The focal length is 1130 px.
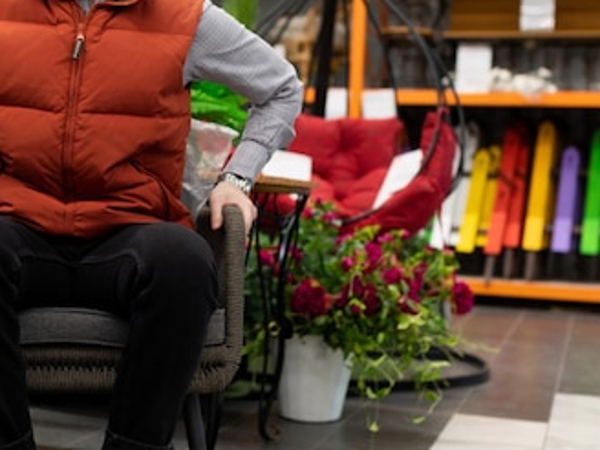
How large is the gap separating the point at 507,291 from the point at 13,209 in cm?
459

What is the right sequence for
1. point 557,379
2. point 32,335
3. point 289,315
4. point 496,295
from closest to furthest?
point 32,335 < point 289,315 < point 557,379 < point 496,295

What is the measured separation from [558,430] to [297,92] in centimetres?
136

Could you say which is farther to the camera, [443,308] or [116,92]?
[443,308]

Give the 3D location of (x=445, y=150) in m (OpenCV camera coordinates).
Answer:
(0.50, -0.25, 3.90)

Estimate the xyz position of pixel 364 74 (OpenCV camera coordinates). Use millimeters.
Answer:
(357, -832, 6238)

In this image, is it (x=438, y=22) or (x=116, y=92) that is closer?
(x=116, y=92)

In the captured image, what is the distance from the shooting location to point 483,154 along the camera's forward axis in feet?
20.7

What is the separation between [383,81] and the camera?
671cm

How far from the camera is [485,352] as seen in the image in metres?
4.31

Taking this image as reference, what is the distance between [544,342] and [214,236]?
3.06 metres

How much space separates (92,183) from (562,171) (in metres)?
4.73

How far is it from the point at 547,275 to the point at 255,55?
4.89m

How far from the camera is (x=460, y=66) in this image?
6249mm

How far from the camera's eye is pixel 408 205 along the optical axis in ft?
11.9

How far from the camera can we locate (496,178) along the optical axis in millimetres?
6289

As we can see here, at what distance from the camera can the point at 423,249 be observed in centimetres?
316

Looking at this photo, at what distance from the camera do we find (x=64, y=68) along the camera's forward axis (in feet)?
5.78

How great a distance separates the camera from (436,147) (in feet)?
12.4

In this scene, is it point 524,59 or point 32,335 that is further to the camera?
point 524,59

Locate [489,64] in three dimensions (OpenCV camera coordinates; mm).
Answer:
(1035, -877, 6225)

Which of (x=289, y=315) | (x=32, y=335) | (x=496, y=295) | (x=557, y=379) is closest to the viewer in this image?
(x=32, y=335)

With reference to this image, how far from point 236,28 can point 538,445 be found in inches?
55.0
